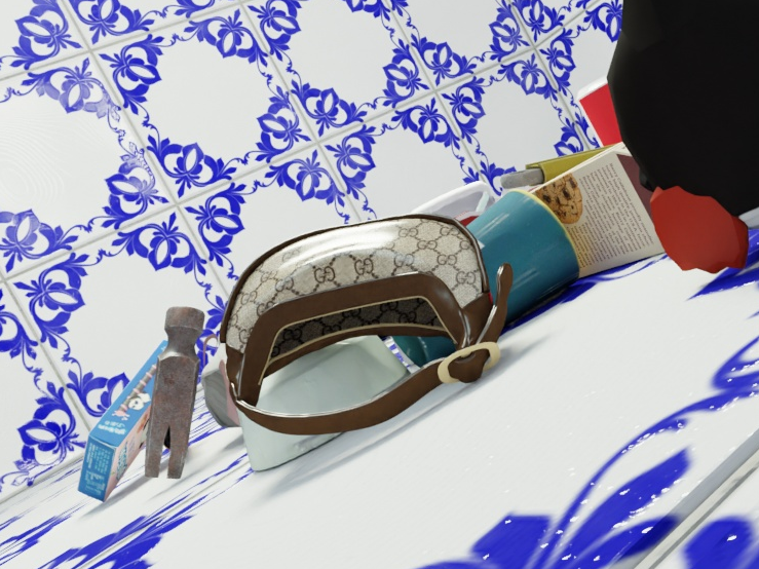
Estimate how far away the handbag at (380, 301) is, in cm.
53.0
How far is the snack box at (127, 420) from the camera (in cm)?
95.8
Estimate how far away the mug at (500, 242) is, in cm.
62.7
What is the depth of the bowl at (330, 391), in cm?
60.7
